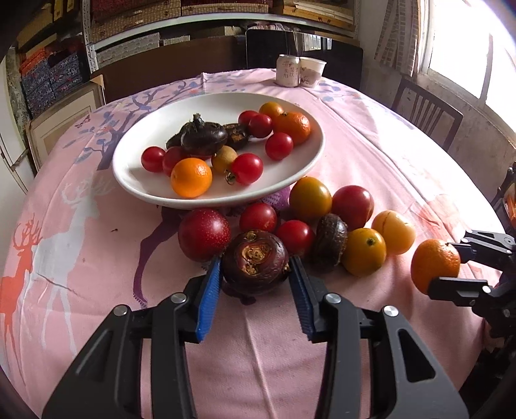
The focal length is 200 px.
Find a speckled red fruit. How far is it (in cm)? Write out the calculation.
Location: (204, 234)
Opposite edges: (186, 256), (219, 212)
Size in pixels = √((219 - 186)² + (256 - 212)²) = 55 px
Real size ≈ 3.8 cm
Distance from the camera = focal length × real size / size in pixels = 200 × 3.8 / 55 = 13.8 cm
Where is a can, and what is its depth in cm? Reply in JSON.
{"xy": [288, 75], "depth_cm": 42.7}
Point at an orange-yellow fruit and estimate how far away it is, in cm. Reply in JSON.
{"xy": [363, 251], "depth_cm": 12.1}
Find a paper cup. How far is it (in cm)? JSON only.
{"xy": [311, 73], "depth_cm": 42.3}
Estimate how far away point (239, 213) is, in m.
0.176
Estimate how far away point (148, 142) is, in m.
0.234
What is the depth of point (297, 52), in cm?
198.3
